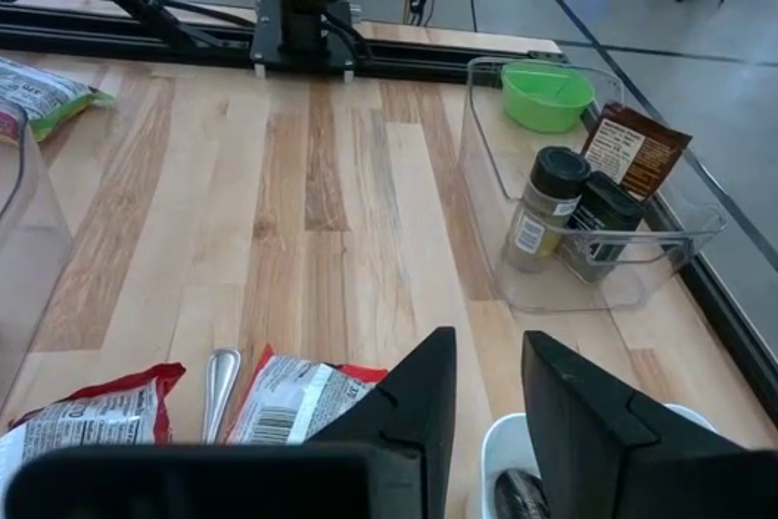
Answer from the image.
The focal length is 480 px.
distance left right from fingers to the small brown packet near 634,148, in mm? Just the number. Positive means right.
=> +158
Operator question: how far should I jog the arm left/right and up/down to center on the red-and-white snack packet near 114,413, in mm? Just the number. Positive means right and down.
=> -182, +100
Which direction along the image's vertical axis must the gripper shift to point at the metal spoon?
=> down
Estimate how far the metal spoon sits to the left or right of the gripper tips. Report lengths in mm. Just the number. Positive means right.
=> -166
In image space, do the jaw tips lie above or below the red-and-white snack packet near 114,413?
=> above
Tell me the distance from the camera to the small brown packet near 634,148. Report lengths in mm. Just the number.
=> 432
